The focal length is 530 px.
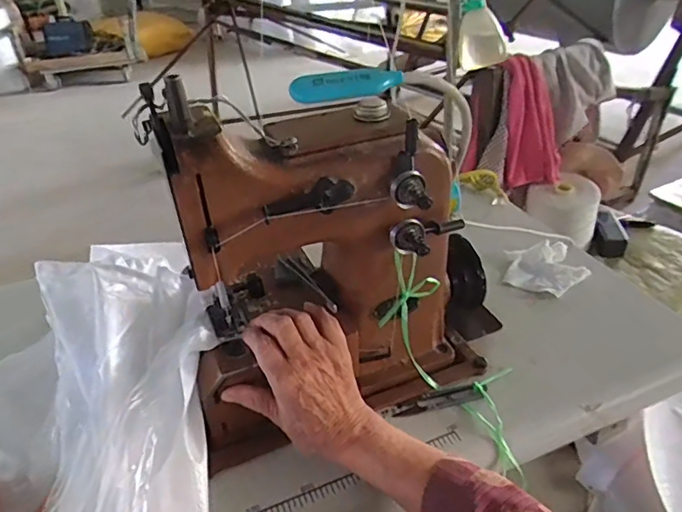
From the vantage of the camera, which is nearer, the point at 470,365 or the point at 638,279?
the point at 470,365

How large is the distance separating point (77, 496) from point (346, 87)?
1.245 ft

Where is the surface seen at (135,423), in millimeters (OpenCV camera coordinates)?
(-168, 137, 430)

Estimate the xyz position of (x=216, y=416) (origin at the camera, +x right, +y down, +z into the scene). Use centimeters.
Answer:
(-11.9, 15.3, 50.1)

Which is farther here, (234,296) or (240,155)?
(234,296)

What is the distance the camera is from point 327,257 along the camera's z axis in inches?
21.88

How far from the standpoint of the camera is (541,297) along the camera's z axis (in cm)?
67.1

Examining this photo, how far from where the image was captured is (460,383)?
21.95 inches

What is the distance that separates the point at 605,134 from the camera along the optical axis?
2376 mm

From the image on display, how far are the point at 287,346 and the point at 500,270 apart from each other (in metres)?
0.374

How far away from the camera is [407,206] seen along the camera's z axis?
447 mm

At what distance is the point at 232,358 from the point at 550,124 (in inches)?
40.44

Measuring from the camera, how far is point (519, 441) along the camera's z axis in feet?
1.921

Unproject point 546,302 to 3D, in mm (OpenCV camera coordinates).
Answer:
(260, 59, 666)

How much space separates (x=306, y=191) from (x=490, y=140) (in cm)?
91.4

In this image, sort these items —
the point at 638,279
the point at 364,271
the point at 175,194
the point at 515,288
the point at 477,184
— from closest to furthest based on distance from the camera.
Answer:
1. the point at 175,194
2. the point at 364,271
3. the point at 515,288
4. the point at 477,184
5. the point at 638,279

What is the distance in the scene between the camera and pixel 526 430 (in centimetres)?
58.1

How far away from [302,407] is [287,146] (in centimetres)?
22.1

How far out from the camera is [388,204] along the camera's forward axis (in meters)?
0.454

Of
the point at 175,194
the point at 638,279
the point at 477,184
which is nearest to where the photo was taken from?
the point at 175,194

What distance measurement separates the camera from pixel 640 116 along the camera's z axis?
2321mm

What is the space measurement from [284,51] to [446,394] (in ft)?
6.355
